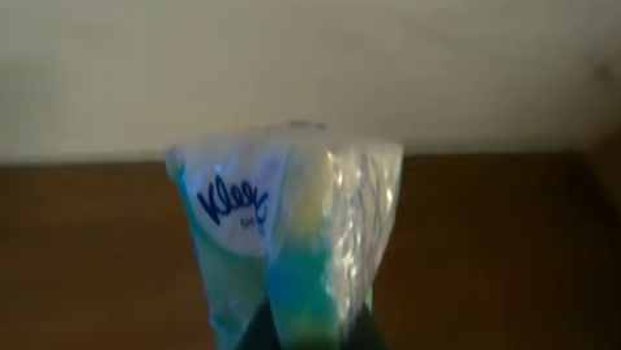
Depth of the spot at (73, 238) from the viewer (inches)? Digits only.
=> 8.9
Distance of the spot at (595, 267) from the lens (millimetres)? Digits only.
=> 455
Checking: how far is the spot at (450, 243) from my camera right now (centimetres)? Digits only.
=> 36.6
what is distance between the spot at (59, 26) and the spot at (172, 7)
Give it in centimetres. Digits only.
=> 4.9
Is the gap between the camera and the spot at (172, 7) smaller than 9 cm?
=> no
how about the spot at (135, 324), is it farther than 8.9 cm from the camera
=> yes
